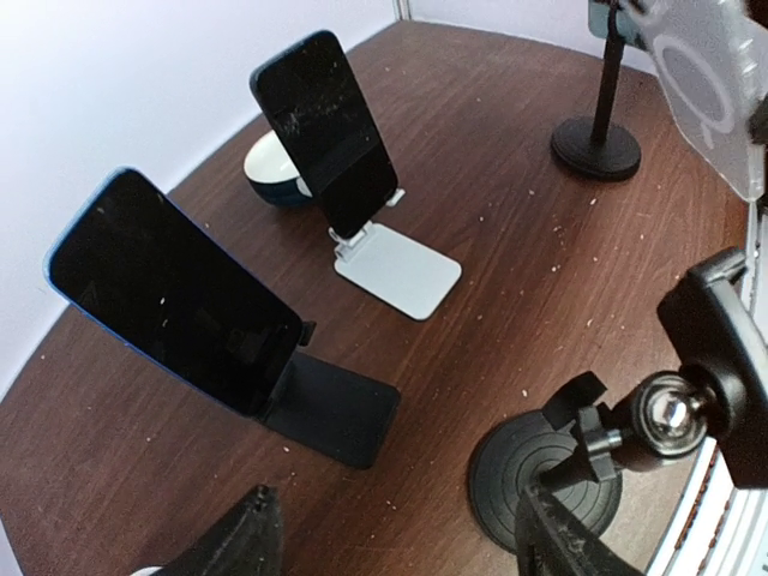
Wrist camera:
Is the black stand seen at <327, 407> currently positioned left of the claw?
Answer: yes
Which vertical direction in the frame gets the white stand seen at <403, 273> over to the black stand seen at <327, 407>?
Answer: down
